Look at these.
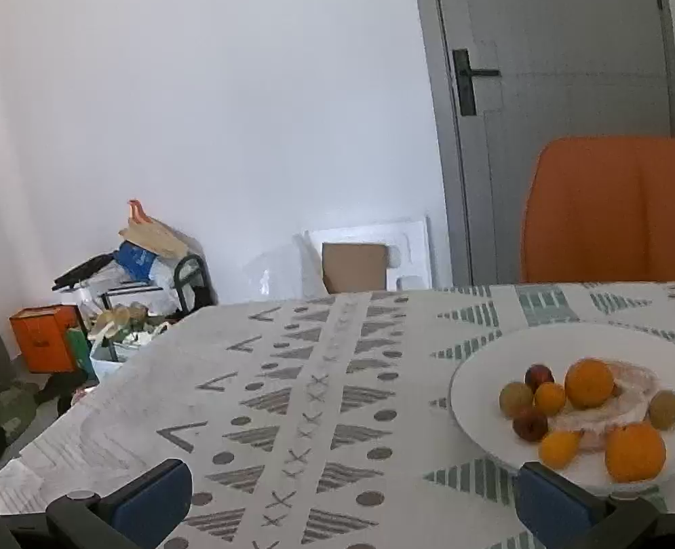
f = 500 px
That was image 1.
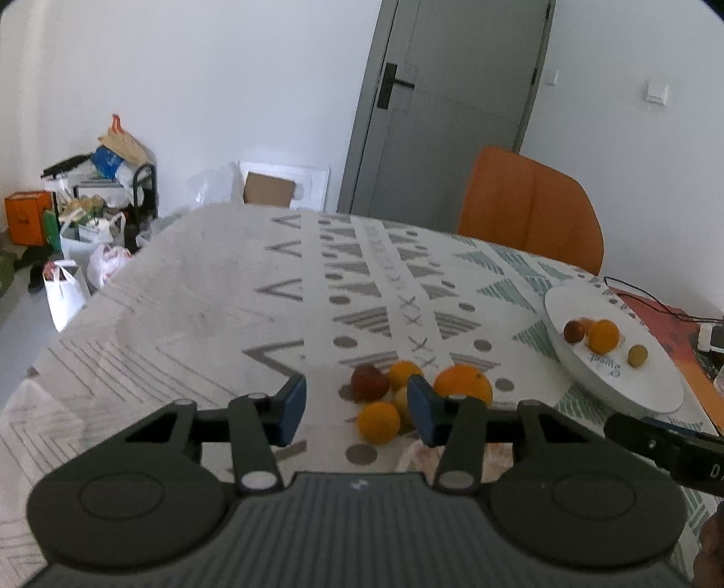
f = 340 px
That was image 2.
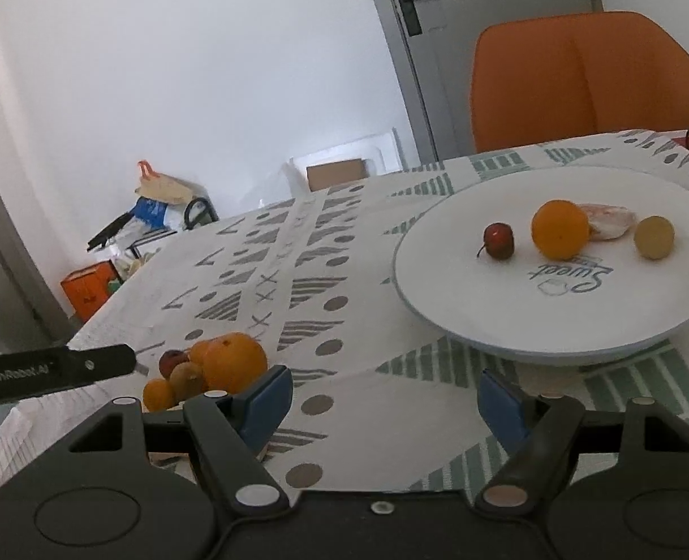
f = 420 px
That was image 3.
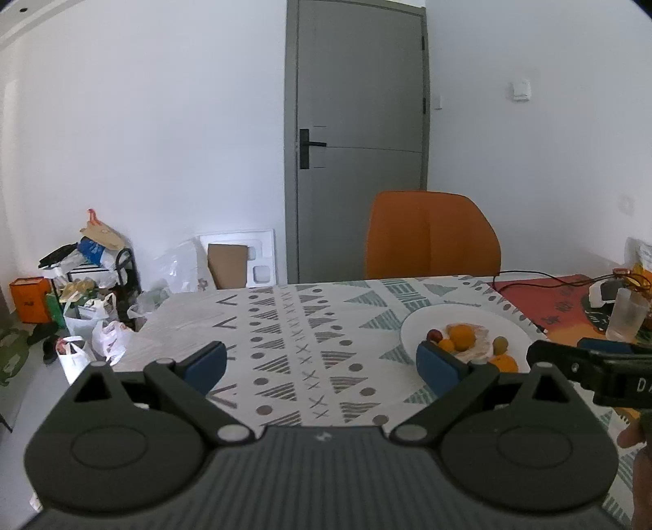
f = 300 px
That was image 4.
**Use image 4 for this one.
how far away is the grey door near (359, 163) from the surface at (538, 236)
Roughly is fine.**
roughly 1.1 metres

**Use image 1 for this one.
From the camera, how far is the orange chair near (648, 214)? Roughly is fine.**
roughly 0.8 metres

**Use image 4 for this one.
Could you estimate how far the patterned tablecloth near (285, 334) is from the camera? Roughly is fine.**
roughly 0.5 metres

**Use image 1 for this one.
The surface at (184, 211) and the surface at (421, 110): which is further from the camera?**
the surface at (184, 211)

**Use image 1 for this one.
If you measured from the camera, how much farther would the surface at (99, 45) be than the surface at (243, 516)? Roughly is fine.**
roughly 1.6 metres

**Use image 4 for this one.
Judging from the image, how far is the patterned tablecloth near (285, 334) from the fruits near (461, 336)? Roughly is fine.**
roughly 0.3 metres

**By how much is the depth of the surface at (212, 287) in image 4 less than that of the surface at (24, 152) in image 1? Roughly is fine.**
0.5 metres

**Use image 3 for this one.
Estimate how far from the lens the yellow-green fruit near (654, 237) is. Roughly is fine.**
roughly 0.2 metres

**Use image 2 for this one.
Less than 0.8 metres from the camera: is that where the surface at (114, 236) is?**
no

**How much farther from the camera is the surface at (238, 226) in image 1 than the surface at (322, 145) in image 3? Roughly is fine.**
0.3 metres

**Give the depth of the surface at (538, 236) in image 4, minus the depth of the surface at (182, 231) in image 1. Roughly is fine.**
-1.1 metres

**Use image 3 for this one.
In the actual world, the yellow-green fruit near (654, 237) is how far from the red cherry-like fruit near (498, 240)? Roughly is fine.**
roughly 0.1 metres

